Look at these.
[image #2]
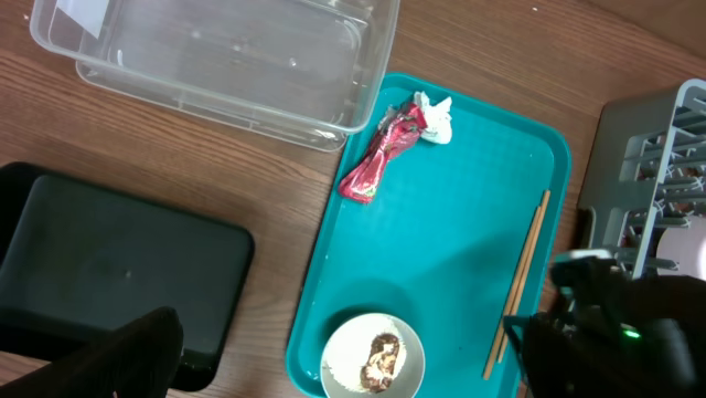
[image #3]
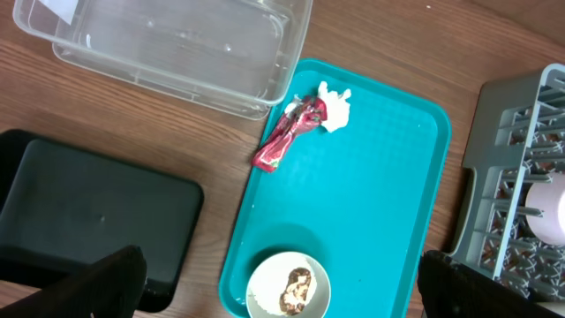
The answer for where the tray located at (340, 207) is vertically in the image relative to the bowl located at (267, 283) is up.
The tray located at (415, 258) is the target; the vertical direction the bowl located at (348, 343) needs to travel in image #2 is up.
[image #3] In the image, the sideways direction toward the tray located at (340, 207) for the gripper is right.
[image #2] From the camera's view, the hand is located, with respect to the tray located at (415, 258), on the left.
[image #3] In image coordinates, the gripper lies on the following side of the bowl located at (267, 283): right.
